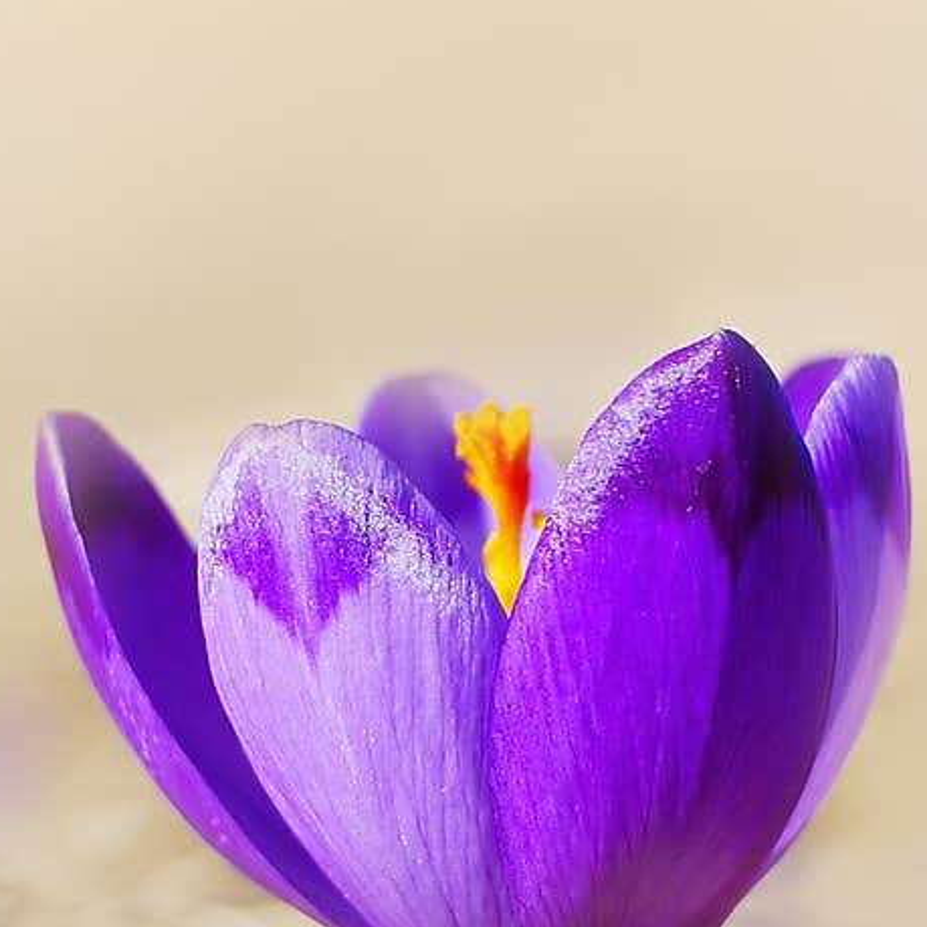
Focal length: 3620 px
Please determine how far apart the purple veined petal at pixel (661, 691) and the spot at pixel (350, 497) are.
A: 2 centimeters B: 5 centimeters

A

Work out how far the spot at pixel (126, 542) is from the purple crocus flower at pixel (524, 726).
A: 7 centimeters B: 4 centimeters

B

How far is the purple veined petal at pixel (661, 691) from me, looking through this camera?
A: 42 centimeters B: 11 centimeters C: 82 centimeters D: 22 centimeters

D

